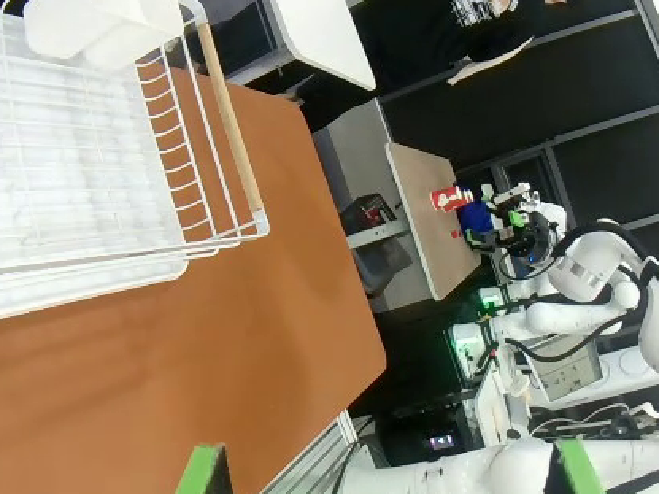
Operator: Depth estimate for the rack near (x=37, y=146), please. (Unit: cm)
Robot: About 53.4 centimetres.
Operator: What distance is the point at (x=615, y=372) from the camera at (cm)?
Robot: Around 313.5 centimetres.
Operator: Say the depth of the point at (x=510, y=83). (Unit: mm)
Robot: Close to 3489 millimetres.
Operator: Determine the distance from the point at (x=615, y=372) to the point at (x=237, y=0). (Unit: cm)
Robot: ~290.9 centimetres
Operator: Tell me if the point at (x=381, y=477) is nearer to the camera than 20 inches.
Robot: Nope
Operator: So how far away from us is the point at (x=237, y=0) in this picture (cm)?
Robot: It's roughly 225.5 centimetres from the lens.
